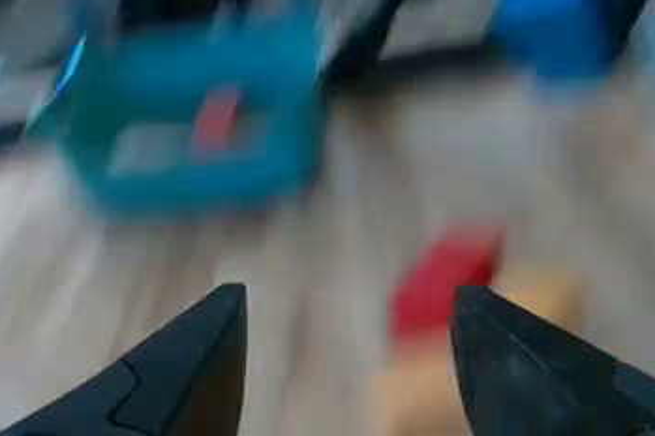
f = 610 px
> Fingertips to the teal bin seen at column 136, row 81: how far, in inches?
17.2 inches
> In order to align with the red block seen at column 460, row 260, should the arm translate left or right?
right
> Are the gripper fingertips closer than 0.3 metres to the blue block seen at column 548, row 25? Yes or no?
yes
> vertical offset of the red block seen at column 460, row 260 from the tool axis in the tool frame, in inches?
2.6 inches down
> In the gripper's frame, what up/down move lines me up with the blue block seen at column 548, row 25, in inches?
1.7 inches up
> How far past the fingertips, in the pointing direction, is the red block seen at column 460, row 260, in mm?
165 millimetres
